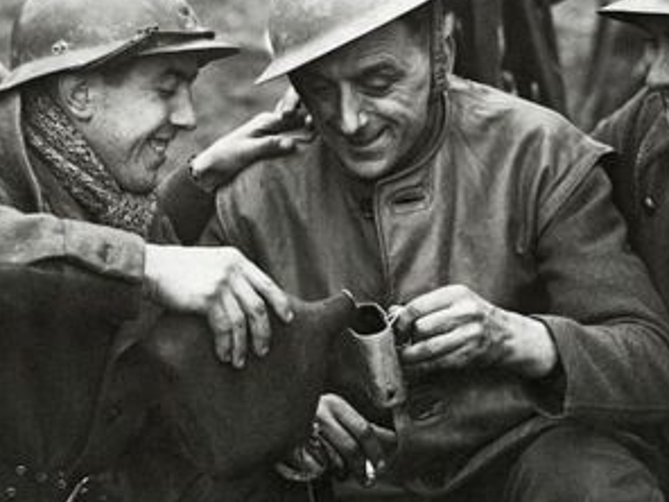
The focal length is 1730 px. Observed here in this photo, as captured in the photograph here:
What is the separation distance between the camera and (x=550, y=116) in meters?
4.58

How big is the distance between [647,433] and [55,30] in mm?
1839

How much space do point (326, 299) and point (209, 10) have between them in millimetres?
9812

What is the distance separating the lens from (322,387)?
4037 mm

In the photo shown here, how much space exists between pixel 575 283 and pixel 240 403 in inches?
37.6

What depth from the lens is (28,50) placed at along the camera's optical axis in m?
4.32

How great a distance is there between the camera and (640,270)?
175 inches

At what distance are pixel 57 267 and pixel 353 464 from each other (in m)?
0.99

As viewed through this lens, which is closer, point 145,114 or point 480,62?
point 145,114

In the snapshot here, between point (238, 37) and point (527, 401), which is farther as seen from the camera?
point (238, 37)

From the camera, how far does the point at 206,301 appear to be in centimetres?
384

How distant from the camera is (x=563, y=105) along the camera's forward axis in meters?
6.49

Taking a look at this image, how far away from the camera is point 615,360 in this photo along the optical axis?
4212 mm

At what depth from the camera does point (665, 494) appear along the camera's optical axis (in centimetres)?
465

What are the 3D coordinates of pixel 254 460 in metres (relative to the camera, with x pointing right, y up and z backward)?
(-0.19, -0.49, -4.03)

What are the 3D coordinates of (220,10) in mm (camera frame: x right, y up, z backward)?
(-903, 1901, -13707)

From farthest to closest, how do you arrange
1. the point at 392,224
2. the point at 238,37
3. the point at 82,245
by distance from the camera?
the point at 238,37 → the point at 392,224 → the point at 82,245

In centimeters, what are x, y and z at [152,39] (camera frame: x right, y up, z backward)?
(-45, 52, -430)

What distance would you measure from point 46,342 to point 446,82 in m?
1.30

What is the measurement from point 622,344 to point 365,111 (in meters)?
0.86

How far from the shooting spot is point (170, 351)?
3.92 meters

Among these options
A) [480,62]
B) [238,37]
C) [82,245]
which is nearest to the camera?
[82,245]

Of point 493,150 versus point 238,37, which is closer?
point 493,150
